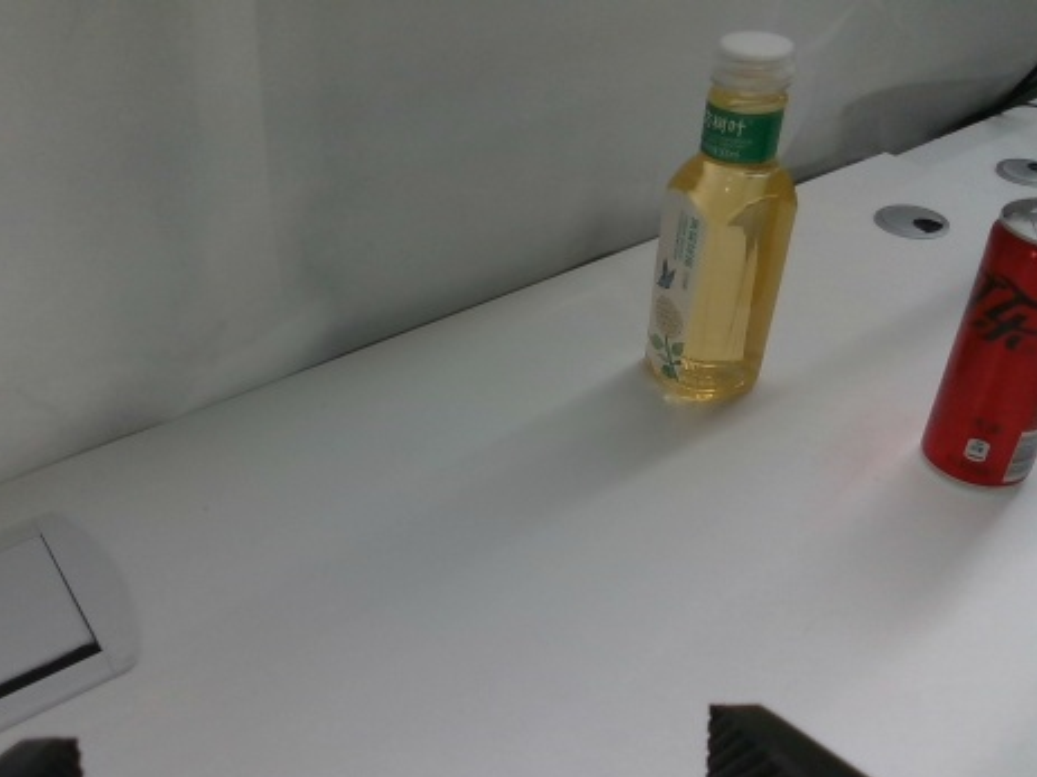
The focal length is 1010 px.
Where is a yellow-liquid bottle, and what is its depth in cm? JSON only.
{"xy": [731, 202], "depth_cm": 50.5}
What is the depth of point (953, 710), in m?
0.40
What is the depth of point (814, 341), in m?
0.58
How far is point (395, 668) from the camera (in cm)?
42.9
